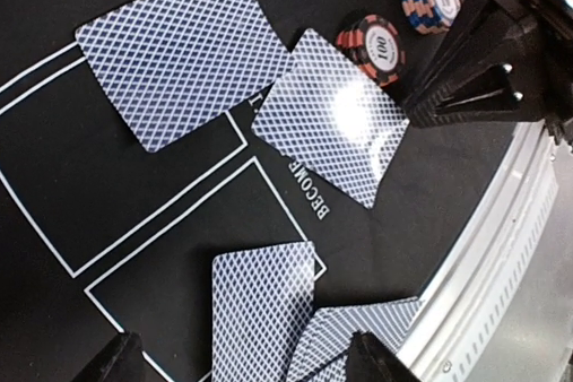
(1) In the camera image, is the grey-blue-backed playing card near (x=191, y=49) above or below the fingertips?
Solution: above
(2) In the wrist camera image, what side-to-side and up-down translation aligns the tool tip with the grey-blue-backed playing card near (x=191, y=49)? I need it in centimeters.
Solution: left: 2.4cm and up: 5.9cm
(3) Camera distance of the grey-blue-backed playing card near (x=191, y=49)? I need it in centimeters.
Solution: 16.3cm
